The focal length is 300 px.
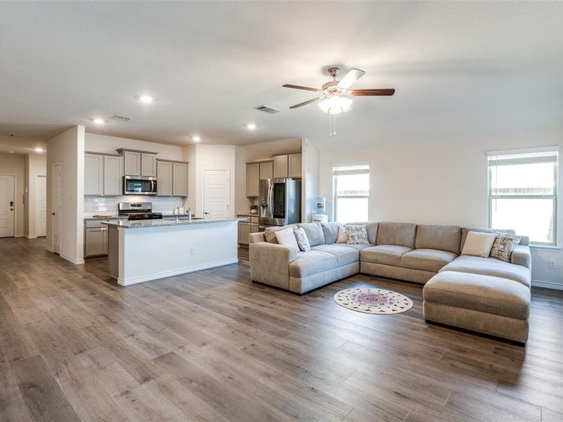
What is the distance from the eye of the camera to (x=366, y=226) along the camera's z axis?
5828 mm

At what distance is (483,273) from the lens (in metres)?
3.44

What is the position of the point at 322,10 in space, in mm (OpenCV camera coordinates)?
(302, -1455, 2174)

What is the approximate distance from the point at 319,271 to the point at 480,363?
88.5 inches

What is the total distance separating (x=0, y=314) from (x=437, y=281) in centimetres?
474

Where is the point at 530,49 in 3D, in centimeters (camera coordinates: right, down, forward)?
(224, -146, 262)

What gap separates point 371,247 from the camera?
17.1 feet

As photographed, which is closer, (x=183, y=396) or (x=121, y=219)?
(x=183, y=396)

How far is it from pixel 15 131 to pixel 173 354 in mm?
6589

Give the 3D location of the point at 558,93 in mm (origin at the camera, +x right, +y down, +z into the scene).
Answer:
(3513, -1494, 3666)

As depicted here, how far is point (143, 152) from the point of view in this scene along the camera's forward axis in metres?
7.20

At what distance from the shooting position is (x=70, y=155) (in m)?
6.25

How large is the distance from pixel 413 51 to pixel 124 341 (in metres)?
3.72

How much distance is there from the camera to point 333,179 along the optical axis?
669 centimetres

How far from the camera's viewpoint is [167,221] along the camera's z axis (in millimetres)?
5021

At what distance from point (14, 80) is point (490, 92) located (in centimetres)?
574

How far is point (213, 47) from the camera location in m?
2.79

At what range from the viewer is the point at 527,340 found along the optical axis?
2.65 metres

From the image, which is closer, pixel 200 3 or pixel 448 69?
pixel 200 3

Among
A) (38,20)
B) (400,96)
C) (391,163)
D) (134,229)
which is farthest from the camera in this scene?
(391,163)

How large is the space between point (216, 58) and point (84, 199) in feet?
16.5

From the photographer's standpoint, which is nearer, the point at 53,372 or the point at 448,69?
the point at 53,372

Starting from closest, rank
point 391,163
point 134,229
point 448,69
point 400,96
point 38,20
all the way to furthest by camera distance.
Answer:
point 38,20 < point 448,69 < point 400,96 < point 134,229 < point 391,163
